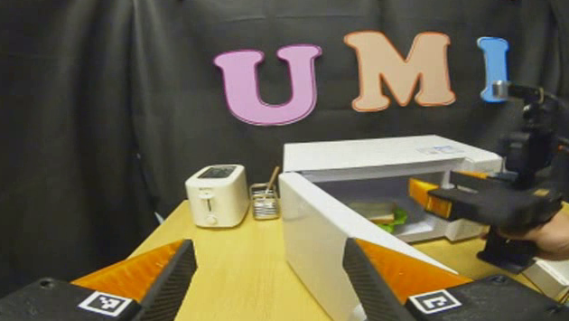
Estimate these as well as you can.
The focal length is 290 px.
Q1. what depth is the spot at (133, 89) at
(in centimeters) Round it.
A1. 79 cm

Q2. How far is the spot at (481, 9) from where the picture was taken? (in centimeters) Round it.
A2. 69 cm

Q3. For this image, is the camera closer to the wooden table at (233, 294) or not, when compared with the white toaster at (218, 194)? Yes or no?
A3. yes

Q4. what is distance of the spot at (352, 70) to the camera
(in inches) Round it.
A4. 31 in

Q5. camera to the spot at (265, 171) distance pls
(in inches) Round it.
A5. 35 in

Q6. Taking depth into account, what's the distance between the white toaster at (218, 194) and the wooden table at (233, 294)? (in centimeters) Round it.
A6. 30 cm

